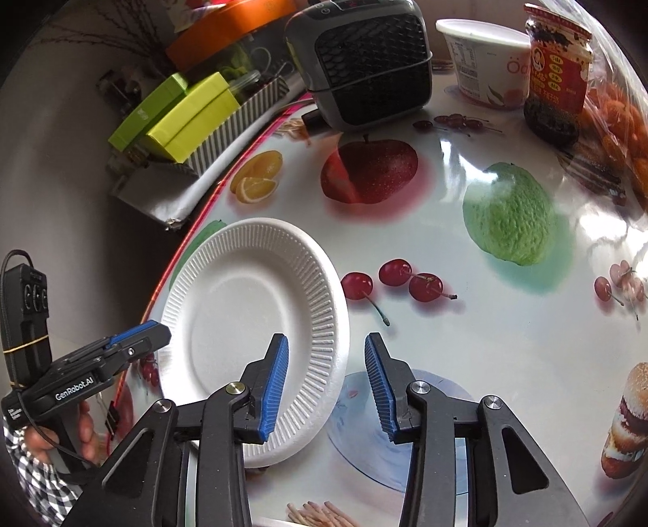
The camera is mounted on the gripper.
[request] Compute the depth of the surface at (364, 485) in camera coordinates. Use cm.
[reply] ~10.1 cm
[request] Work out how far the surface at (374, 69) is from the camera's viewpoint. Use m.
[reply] ~0.145 m
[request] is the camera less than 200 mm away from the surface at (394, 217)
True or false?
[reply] True
